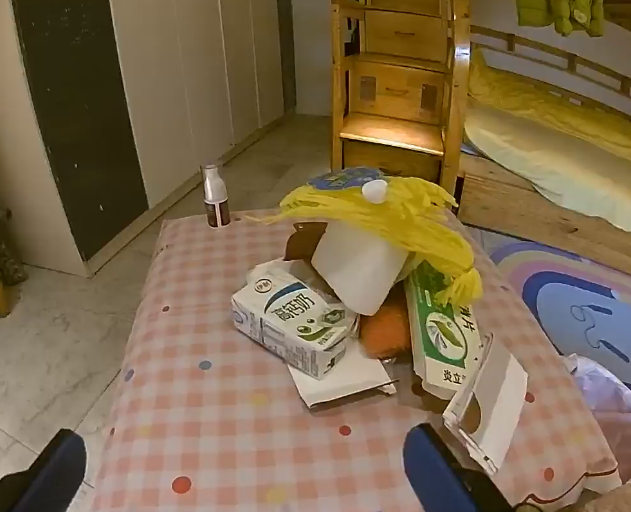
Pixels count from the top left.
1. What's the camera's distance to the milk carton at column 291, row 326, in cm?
Roughly 33.4 centimeters.
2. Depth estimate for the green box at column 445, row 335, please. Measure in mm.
323 millimeters, roughly.
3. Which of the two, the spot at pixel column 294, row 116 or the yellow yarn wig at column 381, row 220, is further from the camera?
It would be the spot at pixel column 294, row 116.
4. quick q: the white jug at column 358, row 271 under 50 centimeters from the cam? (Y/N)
Y.
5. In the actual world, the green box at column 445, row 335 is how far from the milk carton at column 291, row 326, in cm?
roughly 13.4 centimeters
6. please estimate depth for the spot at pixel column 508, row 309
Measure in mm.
It's 433 millimeters away.
